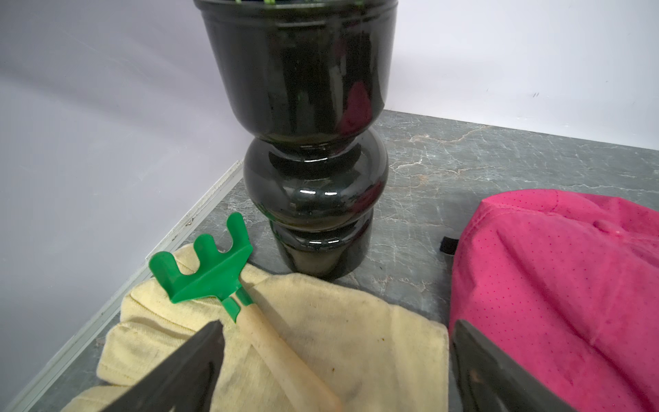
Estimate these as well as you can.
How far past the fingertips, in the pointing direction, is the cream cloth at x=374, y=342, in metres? 0.045 metres
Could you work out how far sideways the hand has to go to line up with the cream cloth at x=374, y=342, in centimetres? 3.1 centimetres right
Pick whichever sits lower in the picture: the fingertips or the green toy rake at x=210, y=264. The fingertips
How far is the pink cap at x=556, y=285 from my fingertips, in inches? 5.7 inches
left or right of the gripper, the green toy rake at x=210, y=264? Left
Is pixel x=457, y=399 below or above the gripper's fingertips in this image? Below
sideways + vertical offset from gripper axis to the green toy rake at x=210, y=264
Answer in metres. 0.106 metres left, then 0.048 metres down
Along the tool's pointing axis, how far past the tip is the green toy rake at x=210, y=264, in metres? 0.096 metres
